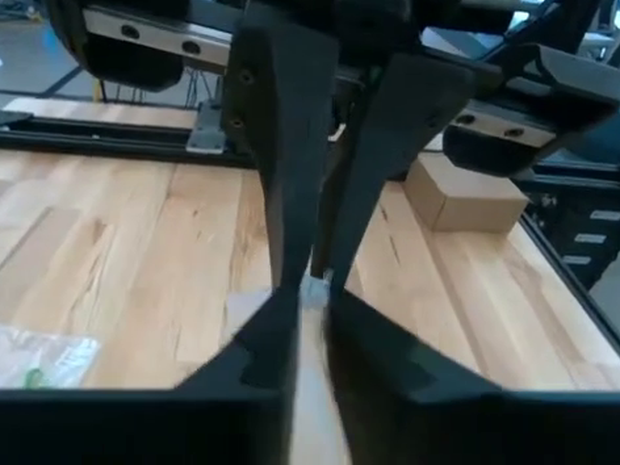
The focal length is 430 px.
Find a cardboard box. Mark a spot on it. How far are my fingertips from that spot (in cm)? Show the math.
Where the fingertips would meet: pixel (313, 307), depth ≈ 11.0 cm
Cardboard box: pixel (464, 201), depth ≈ 49.3 cm
Ahead = object depth - fingertip depth = 49.3 - 11.0 = 38.3 cm
Right of the fingertips ≈ 21.1 cm
Down from the fingertips ≈ -5.5 cm
Straight-line distance = √(ahead² + right² + down²) = √(38.3² + 21.1² + (-5.5)²) = 44.1 cm
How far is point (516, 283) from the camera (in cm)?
45.2
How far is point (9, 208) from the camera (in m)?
0.481
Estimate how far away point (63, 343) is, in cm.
34.4
